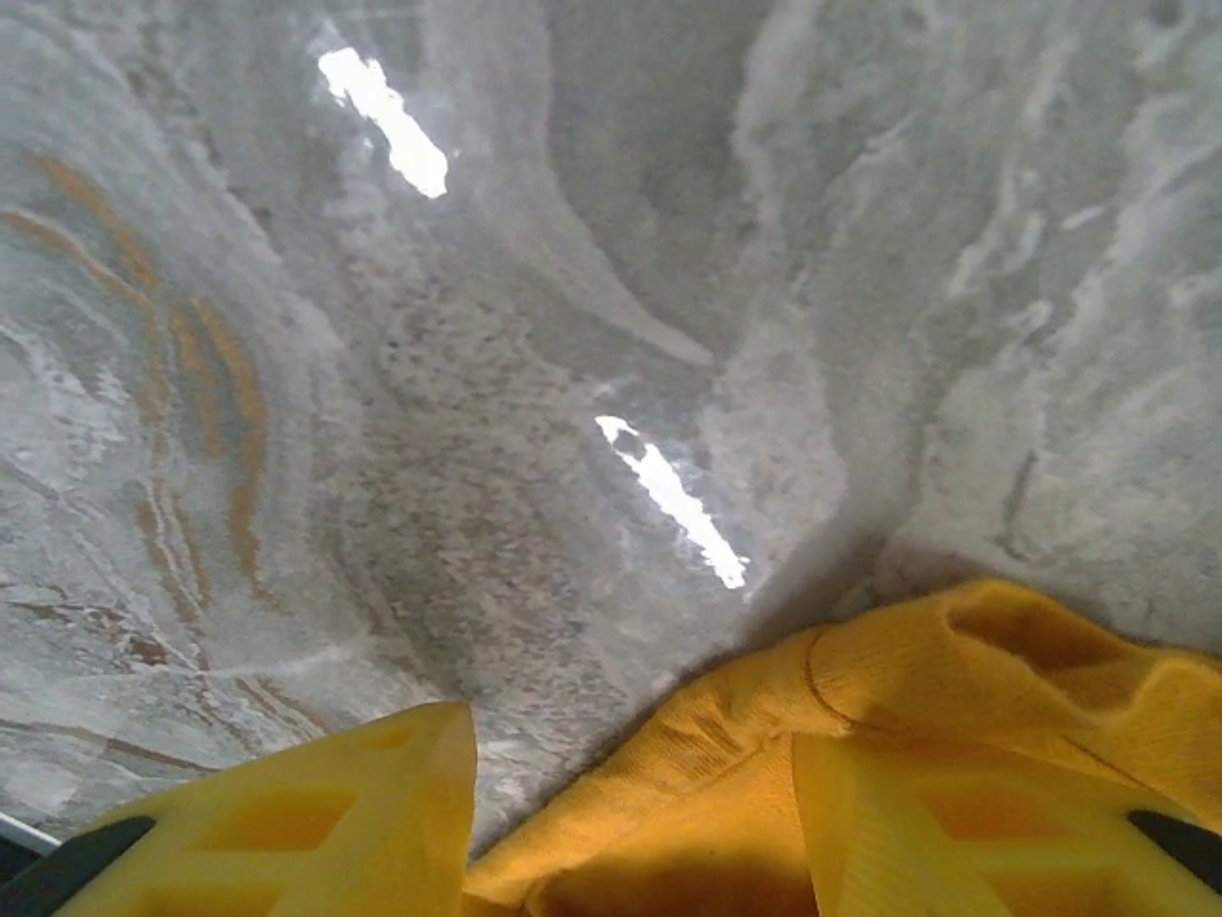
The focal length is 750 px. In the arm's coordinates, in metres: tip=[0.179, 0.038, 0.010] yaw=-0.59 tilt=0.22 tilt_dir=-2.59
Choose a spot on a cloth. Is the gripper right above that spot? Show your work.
Cloth: at (680, 826)
Going straight down, the gripper lands at: (630, 741)
Gap right in the picture ~ 0.007 m
Gap up in the picture ~ -0.021 m
Picture right, in the arm's axes = (cos(yaw), sin(yaw)) = (cos(-0.59), sin(-0.59)) = (0.831, -0.556)
Picture up, in the arm's axes = (-sin(yaw), cos(yaw)) = (0.556, 0.831)
Move = gap right * picture right + gap up * picture up = 0.007 * (0.831, -0.556) + (-0.021) * (0.556, 0.831) = (-0.006, -0.021) m
New position = tip + move = (0.179, 0.038) + (-0.006, -0.021) = (0.173, 0.017) m
Distance to move = sqrt((-0.006)**2 + (-0.021)**2) = 0.022 m
Lined up (within 0.02 m)? 0.022 >= 0.02, so no
